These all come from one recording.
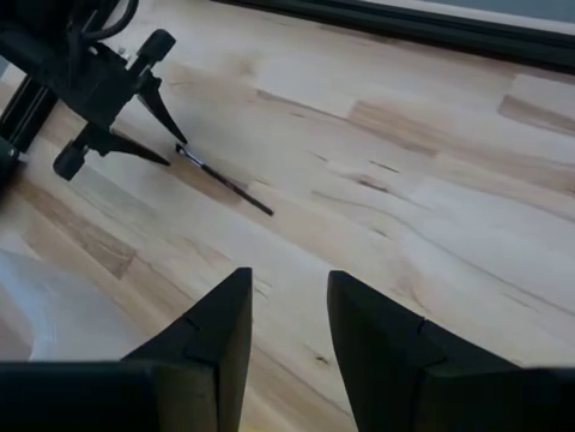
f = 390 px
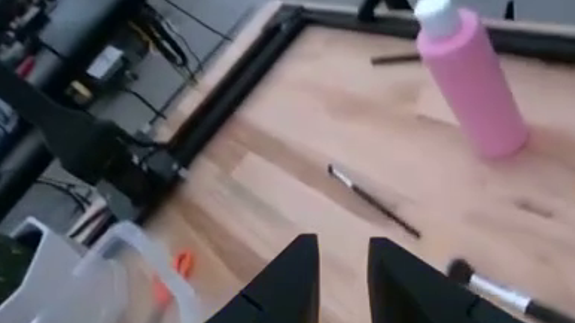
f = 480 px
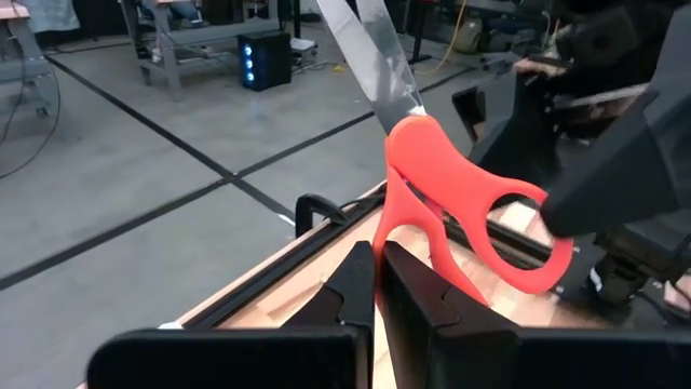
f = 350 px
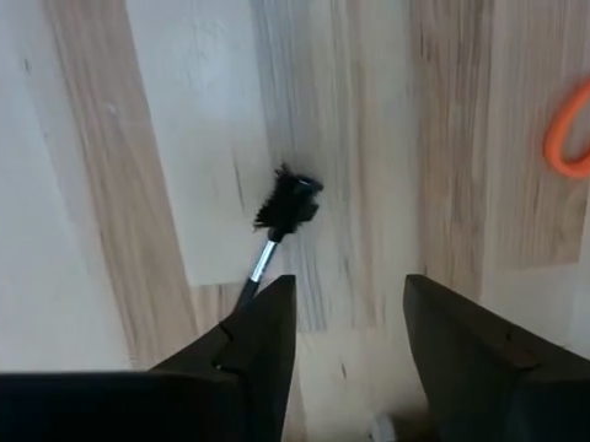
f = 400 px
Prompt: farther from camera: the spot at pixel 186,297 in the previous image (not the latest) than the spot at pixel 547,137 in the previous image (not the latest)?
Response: Yes

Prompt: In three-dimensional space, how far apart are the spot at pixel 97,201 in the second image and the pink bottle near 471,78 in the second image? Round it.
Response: Approximately 27 in

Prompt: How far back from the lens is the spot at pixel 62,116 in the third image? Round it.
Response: Approximately 111 in

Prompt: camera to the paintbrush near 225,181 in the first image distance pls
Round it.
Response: Approximately 16 in

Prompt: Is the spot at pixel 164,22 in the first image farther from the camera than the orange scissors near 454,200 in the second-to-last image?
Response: Yes

